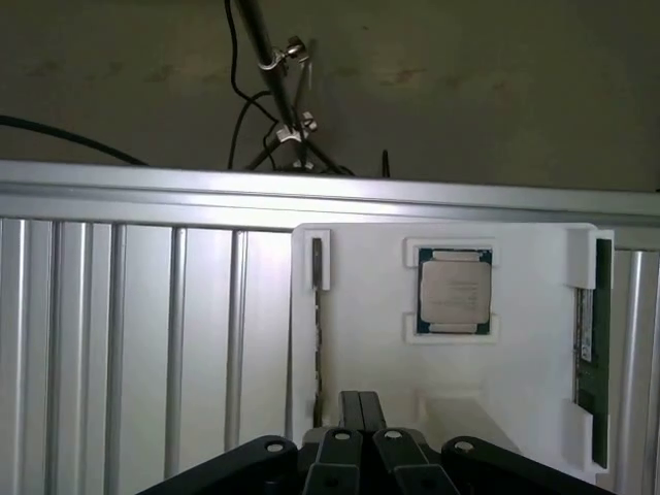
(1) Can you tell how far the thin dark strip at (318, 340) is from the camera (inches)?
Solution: The thin dark strip at (318, 340) sits about 9.8 in away.
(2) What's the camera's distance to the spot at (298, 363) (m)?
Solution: Somewhere near 0.262 m.
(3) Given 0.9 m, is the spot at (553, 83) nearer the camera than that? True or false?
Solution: False
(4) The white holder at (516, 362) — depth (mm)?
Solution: Estimated at 258 mm.
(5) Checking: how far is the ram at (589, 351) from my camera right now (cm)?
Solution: I'd estimate 24.4 cm.
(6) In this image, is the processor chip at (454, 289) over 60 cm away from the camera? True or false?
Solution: False
